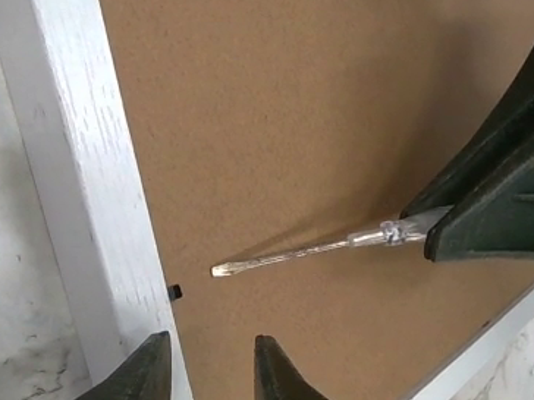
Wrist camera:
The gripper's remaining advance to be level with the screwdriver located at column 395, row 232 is 6.1 cm.
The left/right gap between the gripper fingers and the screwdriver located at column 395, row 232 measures 6.2 cm right.
